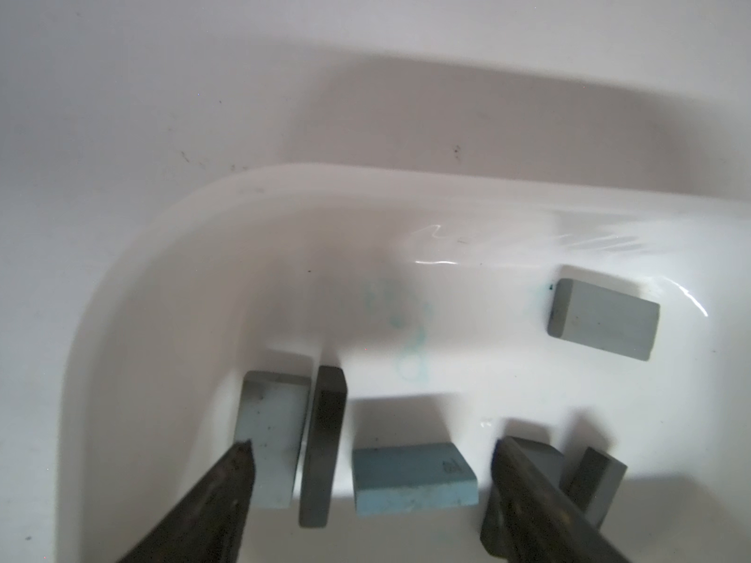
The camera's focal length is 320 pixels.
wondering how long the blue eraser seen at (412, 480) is 1.8 inches
